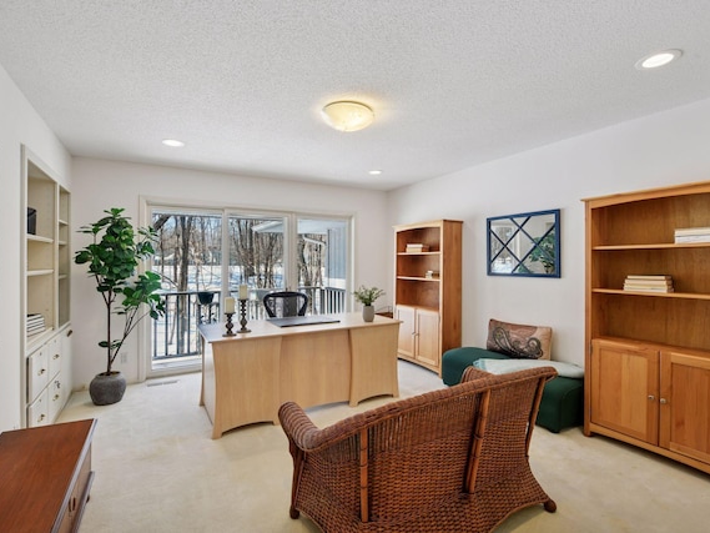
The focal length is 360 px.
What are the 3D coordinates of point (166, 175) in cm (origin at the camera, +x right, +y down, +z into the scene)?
(-224, -108, 423)

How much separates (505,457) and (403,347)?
300 cm

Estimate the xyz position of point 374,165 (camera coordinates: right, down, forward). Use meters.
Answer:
(0.23, -1.19, 4.29)

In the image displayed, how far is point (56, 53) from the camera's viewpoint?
6.33ft

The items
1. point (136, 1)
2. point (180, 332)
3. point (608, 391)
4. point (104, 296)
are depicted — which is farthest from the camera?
point (180, 332)

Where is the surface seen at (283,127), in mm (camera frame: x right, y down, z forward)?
(-608, -1178, 3067)

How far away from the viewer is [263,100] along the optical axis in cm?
254

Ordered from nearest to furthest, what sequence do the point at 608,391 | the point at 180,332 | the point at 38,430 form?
the point at 38,430
the point at 608,391
the point at 180,332

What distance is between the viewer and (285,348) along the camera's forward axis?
3.16 meters

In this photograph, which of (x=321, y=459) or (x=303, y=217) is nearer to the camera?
(x=321, y=459)

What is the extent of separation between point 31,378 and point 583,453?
3.87 meters

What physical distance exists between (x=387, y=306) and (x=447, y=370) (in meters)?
1.97

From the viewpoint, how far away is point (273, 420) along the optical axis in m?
3.04

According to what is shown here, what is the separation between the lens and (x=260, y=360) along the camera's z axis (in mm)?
2946

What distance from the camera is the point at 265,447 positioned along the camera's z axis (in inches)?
106

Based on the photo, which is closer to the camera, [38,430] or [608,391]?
[38,430]

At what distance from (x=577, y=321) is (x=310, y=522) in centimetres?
283

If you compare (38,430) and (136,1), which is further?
(38,430)

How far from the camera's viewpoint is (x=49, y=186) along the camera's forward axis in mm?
3047

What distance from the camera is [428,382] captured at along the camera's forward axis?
4.19 meters

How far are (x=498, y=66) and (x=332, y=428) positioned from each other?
84.9 inches

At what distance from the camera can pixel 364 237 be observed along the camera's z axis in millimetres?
5701

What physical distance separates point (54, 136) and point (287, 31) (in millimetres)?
2644
